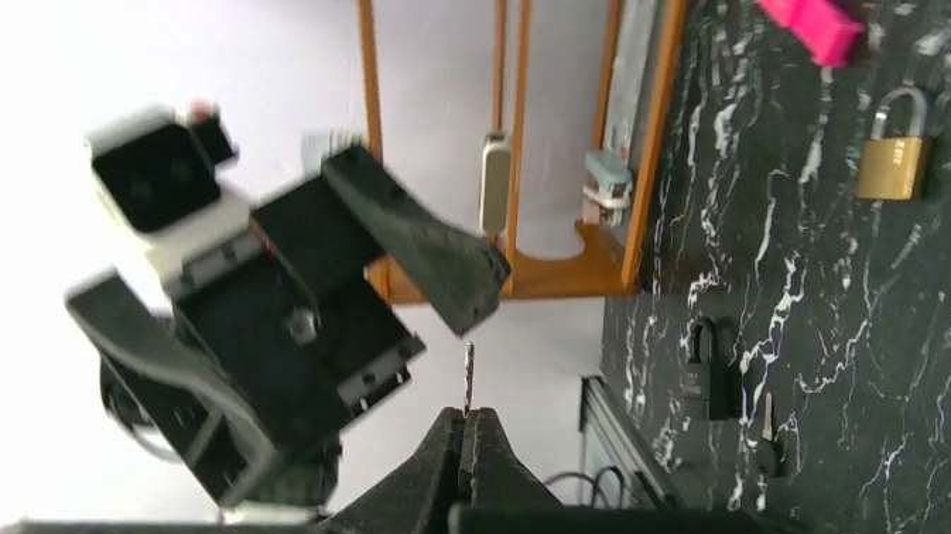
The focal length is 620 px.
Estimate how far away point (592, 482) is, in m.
0.946
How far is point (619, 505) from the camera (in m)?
0.826
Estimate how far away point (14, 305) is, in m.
0.778
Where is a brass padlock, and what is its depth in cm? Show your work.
Pixel: (895, 154)
Edge pixels: (888, 198), (906, 86)
Apparent span = √((906 - 888)² + (198 - 86)²) = 113 px
Actual span ≈ 5.8 cm
Depth = focal length · actual span / apparent span = 620 · 5.8 / 113 = 31.8 cm
